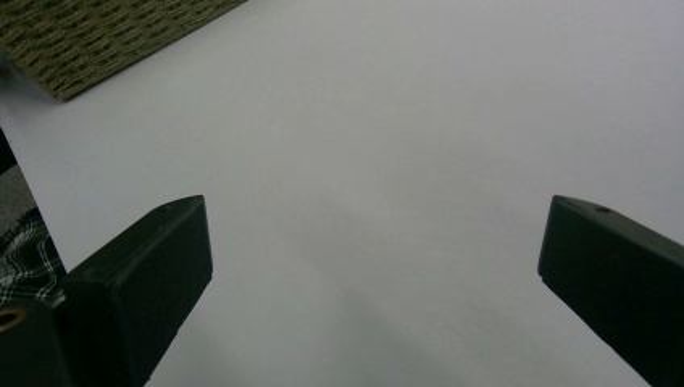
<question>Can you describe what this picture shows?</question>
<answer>Two dark gripper jaws are open over a mostly empty white surface, with a woven olive-brown object in the top left corner and some black-and-white plaid fabric at the left edge.</answer>
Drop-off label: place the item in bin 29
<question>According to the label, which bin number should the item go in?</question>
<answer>The item should go in bin 29.</answer>
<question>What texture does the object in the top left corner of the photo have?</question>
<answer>A woven, basket-like texture</answer>
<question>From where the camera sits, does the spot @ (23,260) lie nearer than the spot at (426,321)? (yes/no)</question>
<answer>no</answer>
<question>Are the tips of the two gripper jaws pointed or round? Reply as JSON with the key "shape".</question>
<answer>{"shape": "pointed"}</answer>
